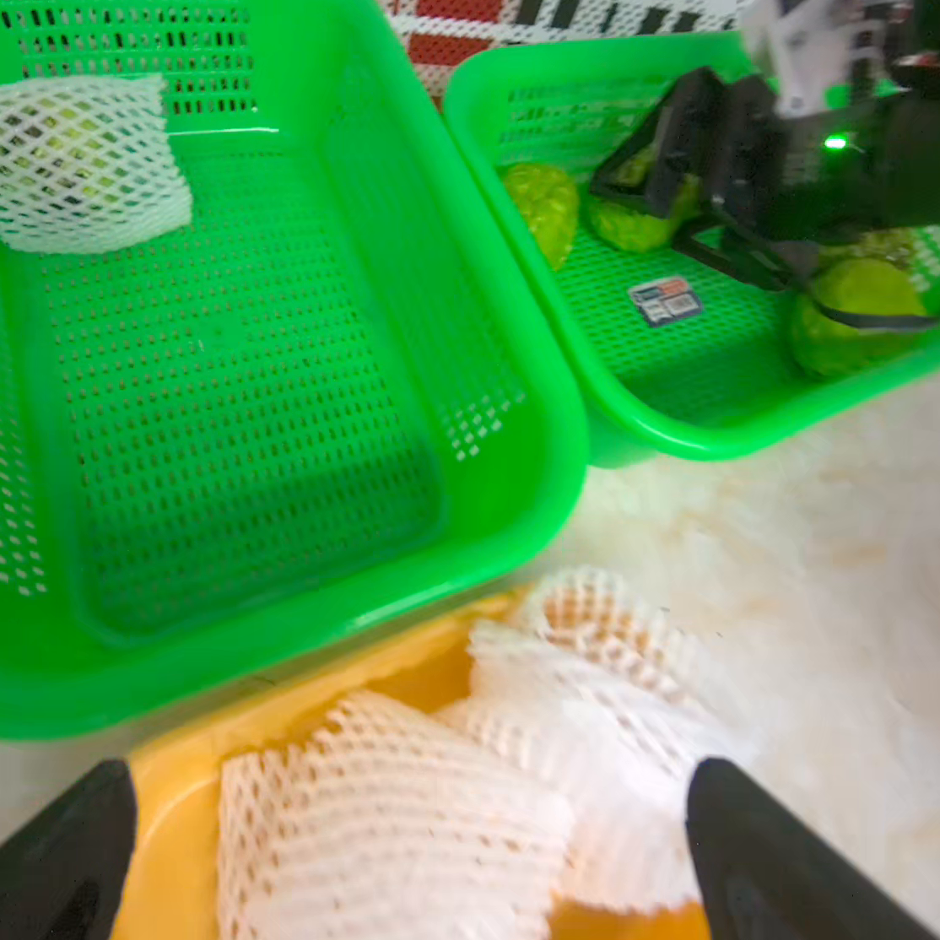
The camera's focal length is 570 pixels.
**In end-effector terms, how much left/right and up/down until the tool tip points at the yellow tray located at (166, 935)? [cm] Leave out the unit. Positive means right and down.**
[-9.5, +16.4]

**Along the approach direction, how far is the yellow tray past the fingertips? [cm] Leave out the unit.**
6.0

